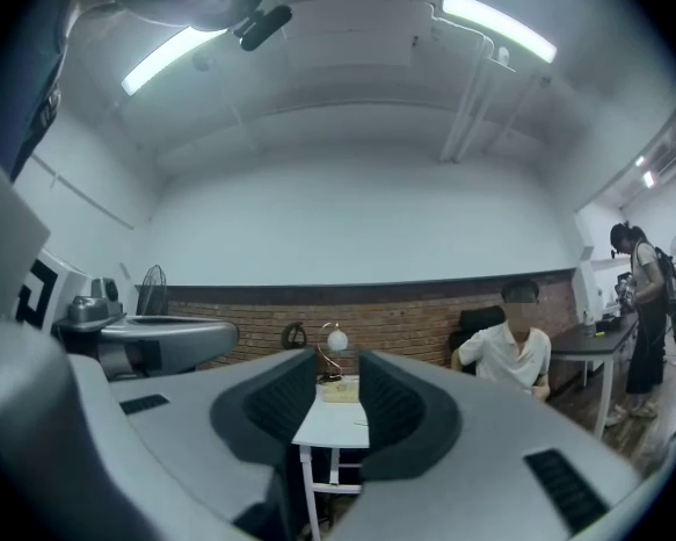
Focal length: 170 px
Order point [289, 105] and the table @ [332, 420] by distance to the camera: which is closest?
the table @ [332, 420]
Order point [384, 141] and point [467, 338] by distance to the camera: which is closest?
point [467, 338]
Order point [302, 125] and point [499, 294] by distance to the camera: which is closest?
point [499, 294]
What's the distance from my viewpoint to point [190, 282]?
1.41 metres
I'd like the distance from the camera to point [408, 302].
1.36 metres
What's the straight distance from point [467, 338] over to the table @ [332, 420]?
1.16 metres
